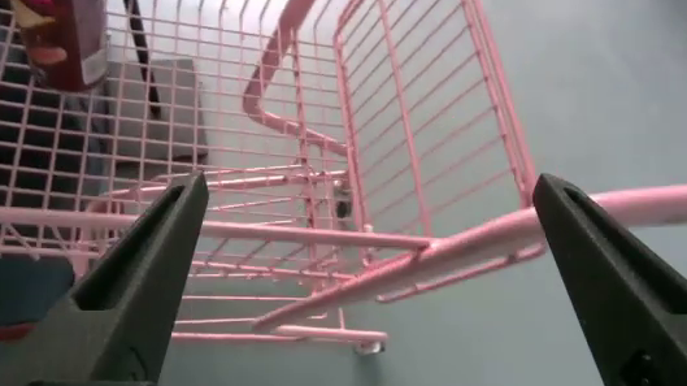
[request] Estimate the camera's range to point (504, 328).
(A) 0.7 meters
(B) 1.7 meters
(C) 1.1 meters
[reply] C
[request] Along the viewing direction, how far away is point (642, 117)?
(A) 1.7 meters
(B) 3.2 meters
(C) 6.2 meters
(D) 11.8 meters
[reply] A
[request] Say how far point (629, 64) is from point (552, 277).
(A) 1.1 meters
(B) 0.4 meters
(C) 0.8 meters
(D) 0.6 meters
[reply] A
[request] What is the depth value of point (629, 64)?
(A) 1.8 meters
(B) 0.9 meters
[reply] A
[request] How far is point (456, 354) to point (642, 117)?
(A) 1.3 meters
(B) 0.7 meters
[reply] A
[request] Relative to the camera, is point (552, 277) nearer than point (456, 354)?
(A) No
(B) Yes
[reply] A
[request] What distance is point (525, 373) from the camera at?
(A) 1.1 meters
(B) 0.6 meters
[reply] A
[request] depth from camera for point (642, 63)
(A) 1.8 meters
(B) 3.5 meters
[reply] A
